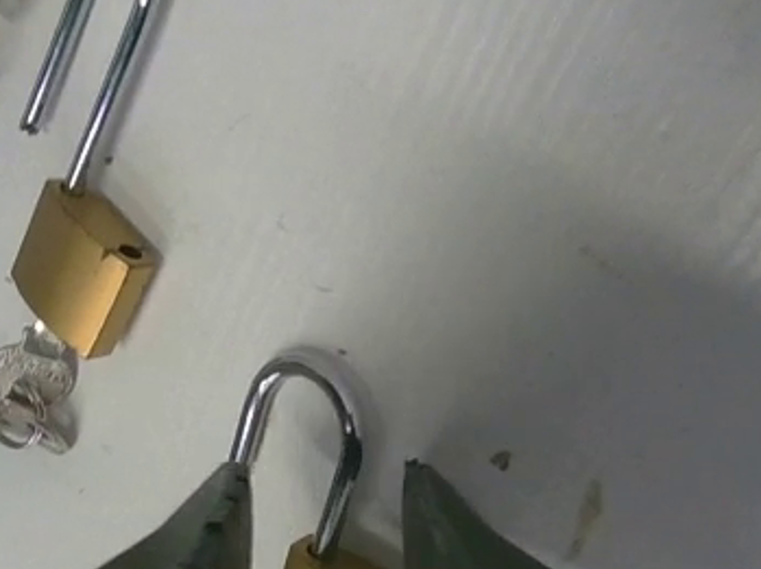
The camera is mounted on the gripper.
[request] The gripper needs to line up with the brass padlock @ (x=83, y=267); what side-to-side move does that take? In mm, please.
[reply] Left: 50 millimetres
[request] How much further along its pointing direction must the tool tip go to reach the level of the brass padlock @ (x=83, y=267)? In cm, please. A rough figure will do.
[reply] 5 centimetres
